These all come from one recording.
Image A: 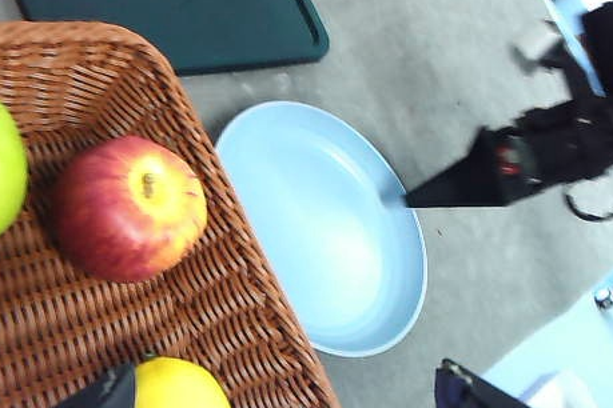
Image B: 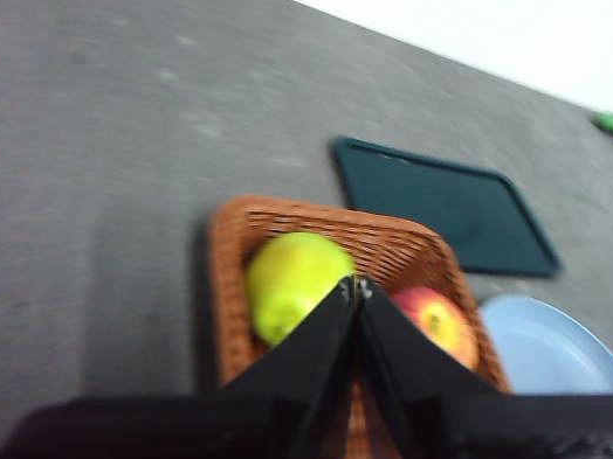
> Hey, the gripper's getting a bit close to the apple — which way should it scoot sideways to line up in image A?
Left
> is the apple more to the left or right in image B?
Right
